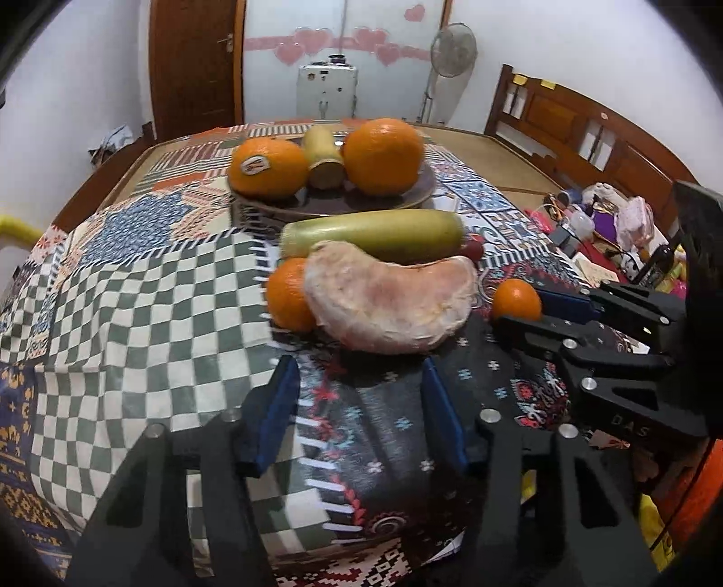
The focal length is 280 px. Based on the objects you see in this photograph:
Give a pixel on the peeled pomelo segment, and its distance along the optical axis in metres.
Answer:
[390, 300], 0.121 metres

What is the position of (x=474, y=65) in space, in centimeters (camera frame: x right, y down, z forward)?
(76.7, -155.3, 131.5)

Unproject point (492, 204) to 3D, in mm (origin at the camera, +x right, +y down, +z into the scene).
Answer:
(143, -96, 273)

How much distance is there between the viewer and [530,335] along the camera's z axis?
0.123 meters

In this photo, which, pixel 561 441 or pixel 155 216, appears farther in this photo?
pixel 155 216

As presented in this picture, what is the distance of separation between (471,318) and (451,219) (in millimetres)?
62

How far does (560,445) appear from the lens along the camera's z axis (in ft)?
0.180

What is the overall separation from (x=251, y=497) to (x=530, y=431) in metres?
0.103

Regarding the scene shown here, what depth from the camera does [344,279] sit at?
11.3 cm

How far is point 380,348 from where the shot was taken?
0.386ft

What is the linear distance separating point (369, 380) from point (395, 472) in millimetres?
45

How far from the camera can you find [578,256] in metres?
0.461

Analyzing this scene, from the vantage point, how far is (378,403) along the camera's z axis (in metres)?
0.117

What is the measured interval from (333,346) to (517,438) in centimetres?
9.6

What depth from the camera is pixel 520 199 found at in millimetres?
774

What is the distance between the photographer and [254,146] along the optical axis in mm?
170

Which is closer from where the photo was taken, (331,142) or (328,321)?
(328,321)

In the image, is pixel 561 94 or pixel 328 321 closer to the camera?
pixel 328 321
